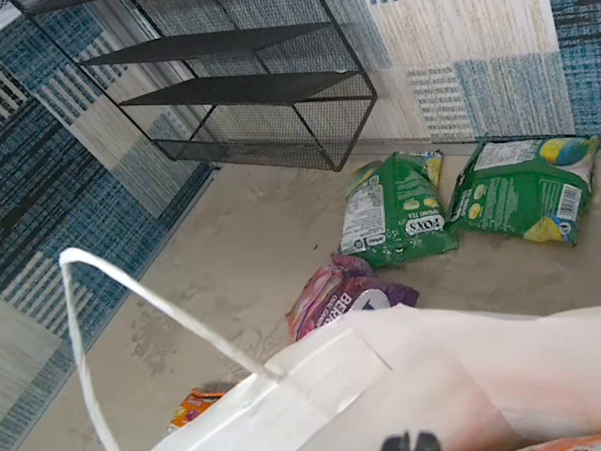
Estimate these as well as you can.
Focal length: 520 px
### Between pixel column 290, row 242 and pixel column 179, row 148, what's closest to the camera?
Pixel column 290, row 242.

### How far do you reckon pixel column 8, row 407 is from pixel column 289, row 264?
43.1 centimetres.

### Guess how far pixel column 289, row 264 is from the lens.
69.1 centimetres.

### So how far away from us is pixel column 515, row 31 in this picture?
52.0 centimetres.

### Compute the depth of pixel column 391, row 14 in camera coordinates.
59.4 centimetres.

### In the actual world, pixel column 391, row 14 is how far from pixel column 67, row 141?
51.2 centimetres.

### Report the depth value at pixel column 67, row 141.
84.0 centimetres.

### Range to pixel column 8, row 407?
82.7 centimetres.

